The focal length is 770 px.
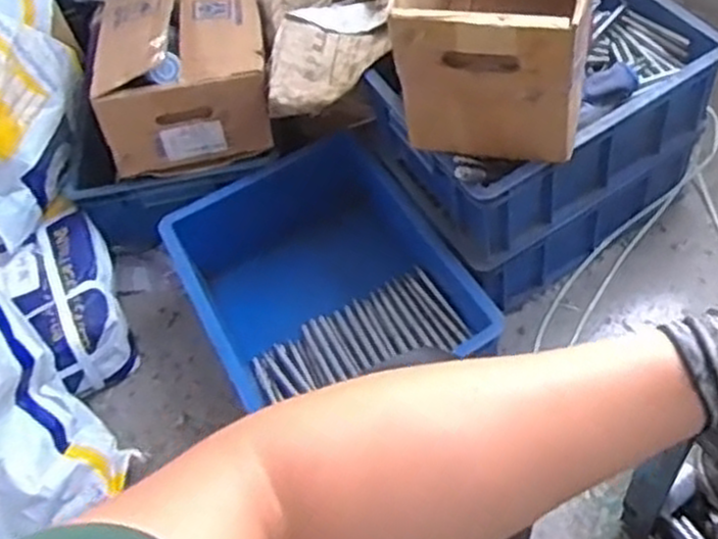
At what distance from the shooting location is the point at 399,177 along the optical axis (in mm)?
1074

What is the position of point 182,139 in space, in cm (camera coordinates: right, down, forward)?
(-23.2, -17.9, 105.7)

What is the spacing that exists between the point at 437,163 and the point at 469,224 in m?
0.096

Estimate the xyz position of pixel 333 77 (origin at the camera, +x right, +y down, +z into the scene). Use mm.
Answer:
(-31, -249, 976)

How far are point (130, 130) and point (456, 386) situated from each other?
745 mm

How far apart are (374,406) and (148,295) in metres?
0.828

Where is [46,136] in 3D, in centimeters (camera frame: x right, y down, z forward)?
(-41.7, -18.7, 109.3)

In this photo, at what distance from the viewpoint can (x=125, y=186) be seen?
1.118 meters

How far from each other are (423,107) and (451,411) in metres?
0.475

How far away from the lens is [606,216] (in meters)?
1.030

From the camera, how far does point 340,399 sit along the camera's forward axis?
42.2 centimetres

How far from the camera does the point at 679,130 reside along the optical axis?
968mm

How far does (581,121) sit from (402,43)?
0.812 feet

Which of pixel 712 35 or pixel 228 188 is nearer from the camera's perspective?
pixel 712 35

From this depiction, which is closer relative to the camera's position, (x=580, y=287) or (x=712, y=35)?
(x=712, y=35)

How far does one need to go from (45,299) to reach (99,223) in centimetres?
13.9

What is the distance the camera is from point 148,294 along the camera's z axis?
1.185 meters

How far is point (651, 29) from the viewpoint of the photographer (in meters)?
0.968

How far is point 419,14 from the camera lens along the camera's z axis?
2.333 feet

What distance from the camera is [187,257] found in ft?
3.482
